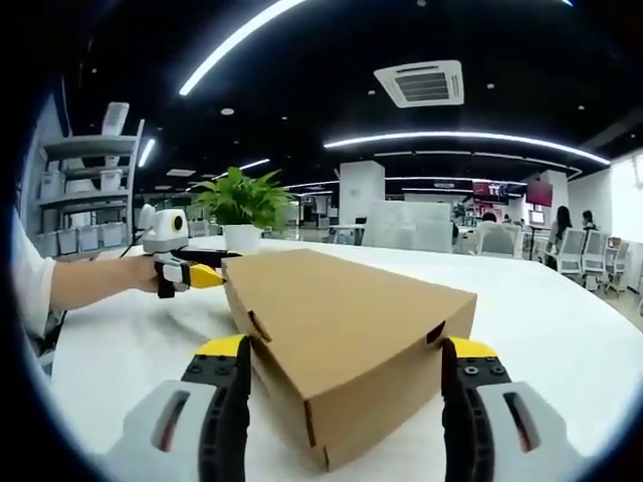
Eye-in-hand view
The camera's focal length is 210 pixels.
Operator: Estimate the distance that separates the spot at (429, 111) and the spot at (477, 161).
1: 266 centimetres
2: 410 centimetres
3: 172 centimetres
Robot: 1
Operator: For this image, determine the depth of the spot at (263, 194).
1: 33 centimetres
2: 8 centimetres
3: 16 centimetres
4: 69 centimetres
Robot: 4
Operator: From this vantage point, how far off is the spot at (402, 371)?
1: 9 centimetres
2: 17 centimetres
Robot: 1
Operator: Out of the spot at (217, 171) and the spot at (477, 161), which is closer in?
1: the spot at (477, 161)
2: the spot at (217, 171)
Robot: 1
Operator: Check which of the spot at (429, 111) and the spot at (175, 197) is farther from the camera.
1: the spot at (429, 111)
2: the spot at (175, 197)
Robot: 2
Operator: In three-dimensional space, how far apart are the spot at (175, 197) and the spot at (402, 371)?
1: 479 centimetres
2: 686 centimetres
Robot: 2
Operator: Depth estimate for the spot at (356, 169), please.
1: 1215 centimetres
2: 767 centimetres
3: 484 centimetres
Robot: 3
